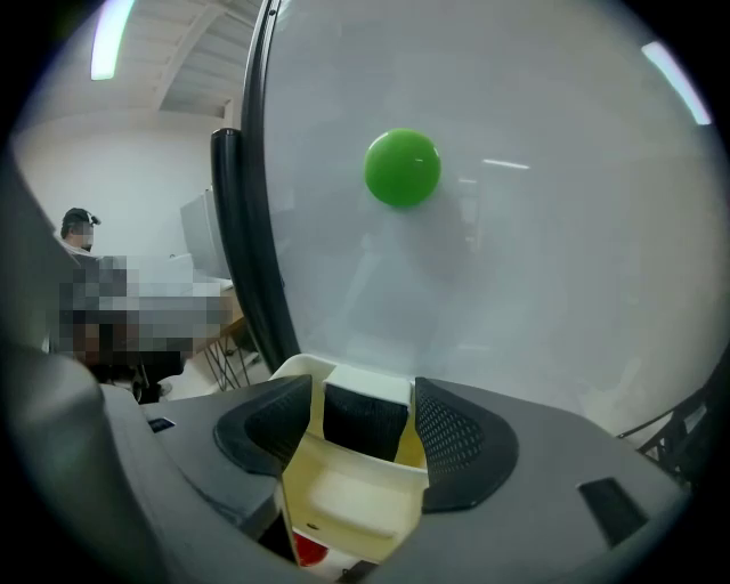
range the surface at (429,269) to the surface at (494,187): 16 centimeters.
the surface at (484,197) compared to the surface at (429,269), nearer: The surface at (484,197).
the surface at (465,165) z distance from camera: 19 centimeters.
